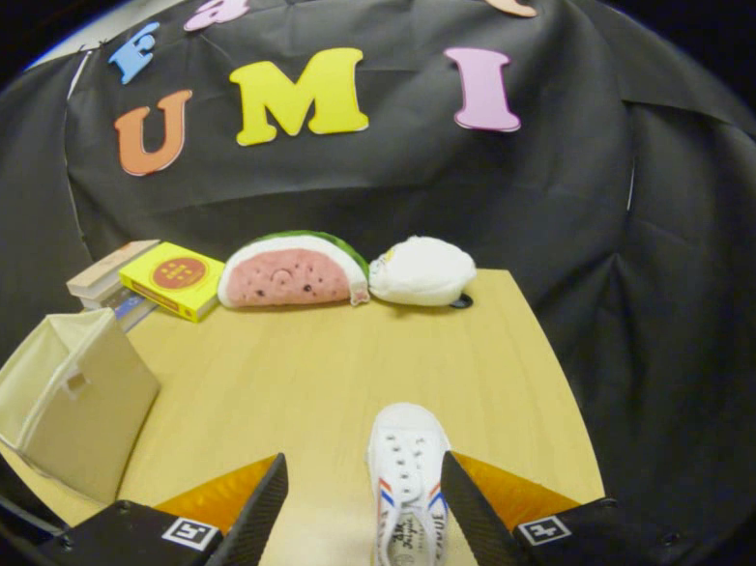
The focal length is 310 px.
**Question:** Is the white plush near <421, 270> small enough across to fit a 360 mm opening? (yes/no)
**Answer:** yes

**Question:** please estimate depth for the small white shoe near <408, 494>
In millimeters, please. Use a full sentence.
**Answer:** Seen from the camera, the small white shoe near <408, 494> lies at a depth of 228 mm.

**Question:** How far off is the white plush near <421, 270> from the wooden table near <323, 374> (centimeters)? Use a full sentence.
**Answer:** The 3D distance between the wooden table near <323, 374> and the white plush near <421, 270> comes to 25.7 cm.

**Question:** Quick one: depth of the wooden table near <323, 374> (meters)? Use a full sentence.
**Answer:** From where the picture was taken, the wooden table near <323, 374> is about 0.437 m away.

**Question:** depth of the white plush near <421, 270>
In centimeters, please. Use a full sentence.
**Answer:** The white plush near <421, 270> lies at roughly 52.4 cm from the camera.

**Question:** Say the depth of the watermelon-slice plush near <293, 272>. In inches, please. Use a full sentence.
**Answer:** In this image, the depth of the watermelon-slice plush near <293, 272> is roughly 21.4 in.

